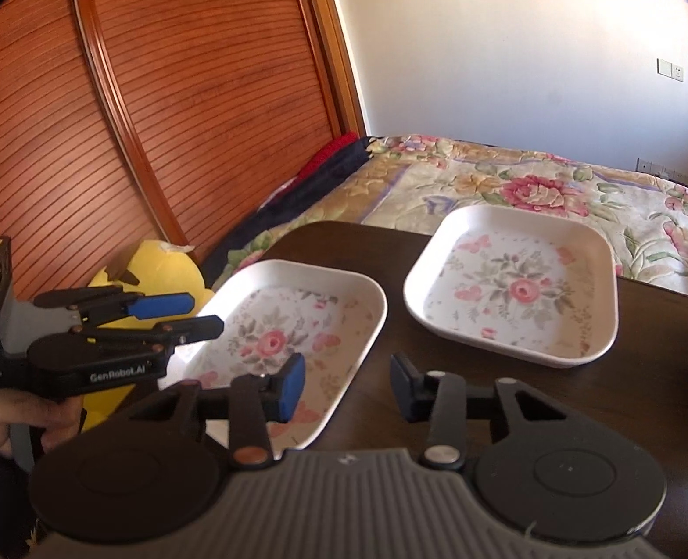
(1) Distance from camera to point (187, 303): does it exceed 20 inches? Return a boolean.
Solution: False
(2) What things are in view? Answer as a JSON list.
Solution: ["two white trays", "dark table", "floral bedding", "yellow object", "black grippers", "hand", "reddish-brown slatted doors", "wall sockets or switches"]
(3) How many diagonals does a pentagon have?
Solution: A pentagon has five diagonals.
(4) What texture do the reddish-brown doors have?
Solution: They have rows of narrow horizontal slats or grooves.
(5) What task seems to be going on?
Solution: Someone seems to be using a hand-held gripper near two empty trays on a table, perhaps to move things between them.
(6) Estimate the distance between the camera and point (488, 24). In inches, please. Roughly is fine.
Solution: 45 inches.
